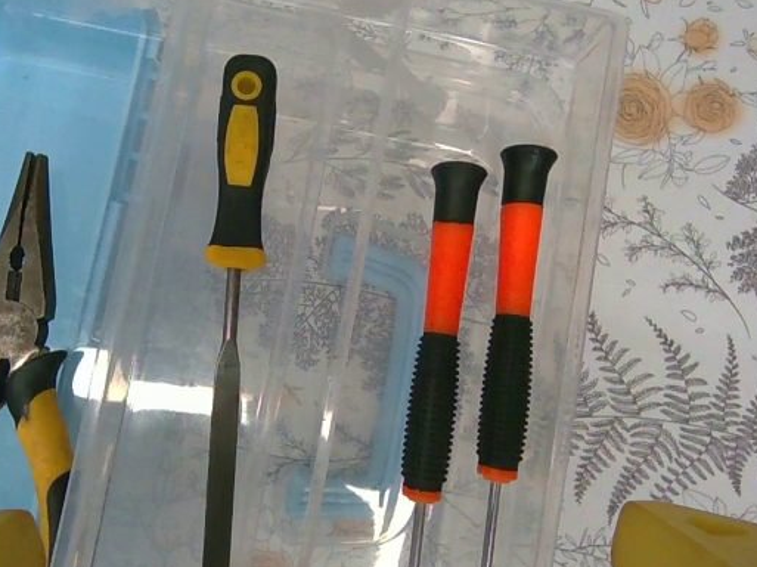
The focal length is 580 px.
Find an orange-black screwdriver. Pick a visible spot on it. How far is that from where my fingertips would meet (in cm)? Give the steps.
Where the fingertips would meet: at (328, 533), depth ≈ 9.3 cm
Orange-black screwdriver: at (529, 163), depth ≈ 16.2 cm
Forward = object depth − fingertip depth = 16.2 − 9.3 = 6.9 cm
Right of the fingertips ≈ 5.7 cm
Down from the fingertips ≈ -7.8 cm
Distance = √(forward² + right² + down²) = √(6.9² + 5.7² + (-7.8)²) = 11.9 cm
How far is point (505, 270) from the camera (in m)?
0.164
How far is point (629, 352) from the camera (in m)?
0.285
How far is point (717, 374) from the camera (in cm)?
28.6
